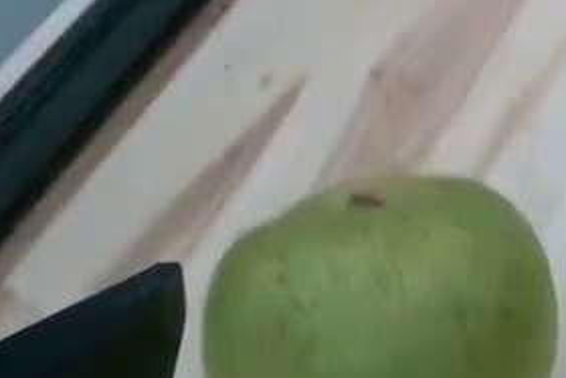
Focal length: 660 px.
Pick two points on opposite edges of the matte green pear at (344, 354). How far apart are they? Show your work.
True size ≈ 6.6 cm
Endpoints: (205, 354), (552, 354)
Size in the image = 552 − 205 = 347 px
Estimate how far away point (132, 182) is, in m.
0.20
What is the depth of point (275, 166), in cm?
20.4
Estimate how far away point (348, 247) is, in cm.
12.0
